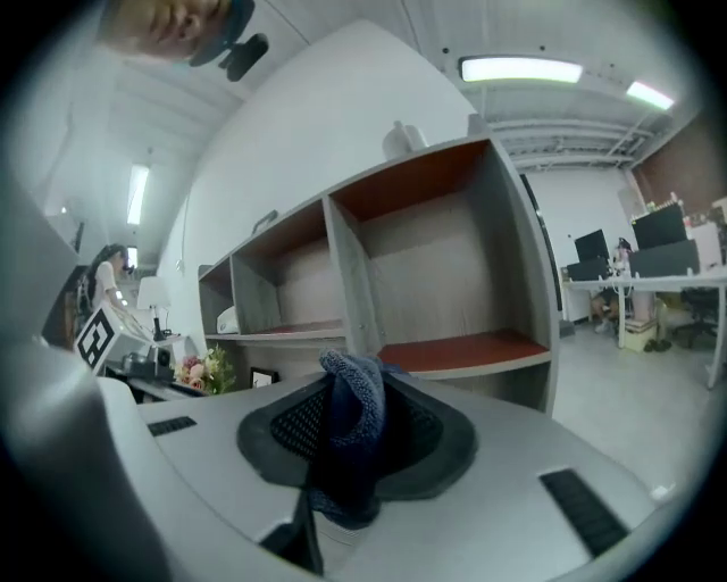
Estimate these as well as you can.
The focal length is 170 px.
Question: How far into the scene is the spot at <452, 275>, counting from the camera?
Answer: 29.5 centimetres.

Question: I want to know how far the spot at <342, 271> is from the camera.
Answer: 24.4 centimetres.

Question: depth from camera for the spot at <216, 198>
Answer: 75.5 centimetres.

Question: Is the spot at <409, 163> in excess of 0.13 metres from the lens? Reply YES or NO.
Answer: YES.

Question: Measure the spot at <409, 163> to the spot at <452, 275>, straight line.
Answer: 20.4 centimetres.

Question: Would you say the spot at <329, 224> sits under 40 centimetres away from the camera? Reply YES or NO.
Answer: YES.

